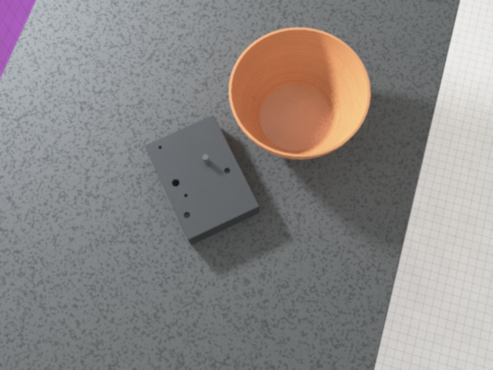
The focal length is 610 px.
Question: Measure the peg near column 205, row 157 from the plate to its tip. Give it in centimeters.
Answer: 1.6

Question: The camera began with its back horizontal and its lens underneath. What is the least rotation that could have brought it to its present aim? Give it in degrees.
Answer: 17

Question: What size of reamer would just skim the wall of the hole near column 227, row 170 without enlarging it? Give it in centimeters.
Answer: 0.7

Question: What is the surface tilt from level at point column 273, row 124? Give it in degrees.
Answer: 0

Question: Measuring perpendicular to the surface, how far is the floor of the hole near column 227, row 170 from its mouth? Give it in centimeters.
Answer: 0.8

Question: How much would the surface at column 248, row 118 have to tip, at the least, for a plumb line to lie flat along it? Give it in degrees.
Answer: 27

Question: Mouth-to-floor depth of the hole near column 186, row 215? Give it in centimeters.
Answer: 0.8

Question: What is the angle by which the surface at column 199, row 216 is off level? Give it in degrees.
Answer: 0

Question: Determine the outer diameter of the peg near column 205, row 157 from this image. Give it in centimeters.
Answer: 0.7

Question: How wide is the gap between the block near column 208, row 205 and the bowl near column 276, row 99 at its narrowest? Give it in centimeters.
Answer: 3.0

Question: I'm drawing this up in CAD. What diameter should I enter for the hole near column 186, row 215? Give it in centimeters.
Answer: 0.8

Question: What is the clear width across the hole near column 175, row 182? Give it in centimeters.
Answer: 1.0

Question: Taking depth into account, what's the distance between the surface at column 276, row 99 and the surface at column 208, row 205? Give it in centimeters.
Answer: 17.3

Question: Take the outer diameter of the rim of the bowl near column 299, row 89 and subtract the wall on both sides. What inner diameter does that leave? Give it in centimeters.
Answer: 15.9

